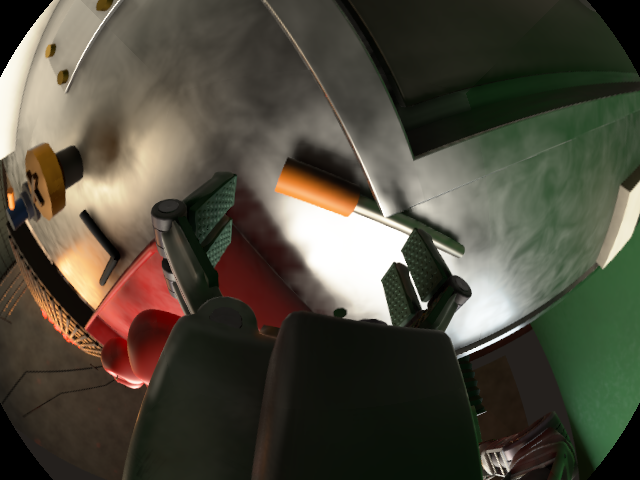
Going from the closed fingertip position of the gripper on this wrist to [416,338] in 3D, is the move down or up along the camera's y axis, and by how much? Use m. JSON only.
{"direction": "down", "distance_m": 0.020}

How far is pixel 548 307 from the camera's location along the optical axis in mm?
288

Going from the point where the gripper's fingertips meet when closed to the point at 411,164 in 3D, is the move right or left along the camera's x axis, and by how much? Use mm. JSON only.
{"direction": "right", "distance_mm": 51}

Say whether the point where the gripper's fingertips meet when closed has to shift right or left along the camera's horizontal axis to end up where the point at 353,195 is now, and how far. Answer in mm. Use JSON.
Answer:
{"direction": "right", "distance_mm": 25}

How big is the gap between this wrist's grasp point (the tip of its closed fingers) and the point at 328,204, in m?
0.032

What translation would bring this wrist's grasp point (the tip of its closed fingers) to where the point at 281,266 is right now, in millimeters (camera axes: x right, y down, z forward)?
(-42, 33, 97)

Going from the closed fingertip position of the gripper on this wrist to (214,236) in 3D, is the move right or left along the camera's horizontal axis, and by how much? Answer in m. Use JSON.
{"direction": "left", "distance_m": 0.059}

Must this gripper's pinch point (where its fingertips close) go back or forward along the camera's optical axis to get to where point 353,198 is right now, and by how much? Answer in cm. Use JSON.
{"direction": "forward", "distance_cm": 2.1}

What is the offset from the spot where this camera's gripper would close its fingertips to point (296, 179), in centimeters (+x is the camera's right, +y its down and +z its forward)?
(-1.6, -3.9, 1.1)

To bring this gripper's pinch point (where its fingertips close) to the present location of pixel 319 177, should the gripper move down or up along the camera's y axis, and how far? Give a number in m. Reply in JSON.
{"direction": "up", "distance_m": 0.041}

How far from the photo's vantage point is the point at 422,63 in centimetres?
10.3

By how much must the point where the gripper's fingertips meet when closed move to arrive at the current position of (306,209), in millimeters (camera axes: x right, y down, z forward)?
(-12, -24, 56)

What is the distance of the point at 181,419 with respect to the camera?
24 mm

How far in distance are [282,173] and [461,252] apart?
0.194m

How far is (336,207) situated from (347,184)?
0.064 ft

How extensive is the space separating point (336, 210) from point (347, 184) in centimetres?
2.2

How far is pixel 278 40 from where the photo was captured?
108 millimetres

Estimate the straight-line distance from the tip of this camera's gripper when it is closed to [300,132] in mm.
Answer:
82

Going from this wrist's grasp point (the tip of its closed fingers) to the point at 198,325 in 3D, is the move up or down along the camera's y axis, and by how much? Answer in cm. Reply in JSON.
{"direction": "down", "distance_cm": 2.3}

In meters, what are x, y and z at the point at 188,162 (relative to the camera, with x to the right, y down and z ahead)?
(-0.121, -0.071, 0.165)
